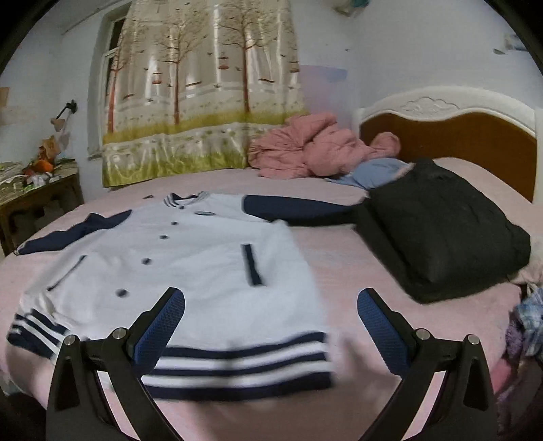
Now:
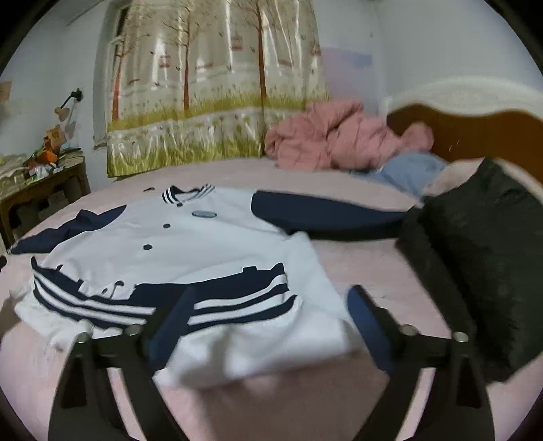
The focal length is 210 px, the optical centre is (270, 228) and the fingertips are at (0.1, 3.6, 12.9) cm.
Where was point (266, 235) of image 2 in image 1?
[257, 224]
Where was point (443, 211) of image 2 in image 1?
[377, 198]
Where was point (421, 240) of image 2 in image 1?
[367, 220]
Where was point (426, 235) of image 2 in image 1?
[371, 217]
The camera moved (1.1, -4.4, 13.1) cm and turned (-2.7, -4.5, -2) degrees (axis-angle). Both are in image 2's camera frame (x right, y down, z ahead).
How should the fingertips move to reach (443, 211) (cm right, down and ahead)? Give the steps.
Same point in image 1: (377, 198)
Lens distortion: too large to triangulate
Depth ≈ 20.0 cm
Right of the camera ≈ 22.2 cm
Down from the camera ≈ -2.2 cm
Offset = (right, down, depth) − fingertips = (22.2, -2.2, 20.0) − (0.1, 3.6, 12.9) = (22.1, -5.8, 7.1) cm
Between the fingers? no
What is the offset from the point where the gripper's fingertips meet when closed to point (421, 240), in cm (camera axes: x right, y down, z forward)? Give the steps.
Same point in image 1: (367, 220)
Lens distortion: too large to triangulate
Depth ≈ 24.7 cm
Right of the camera ≈ 21.9 cm
Down from the camera ≈ 1.7 cm
Offset = (right, down, depth) − fingertips = (21.9, 1.7, 24.7) − (0.1, 3.6, 12.9) = (21.8, -1.9, 11.8) cm
Between the fingers? no
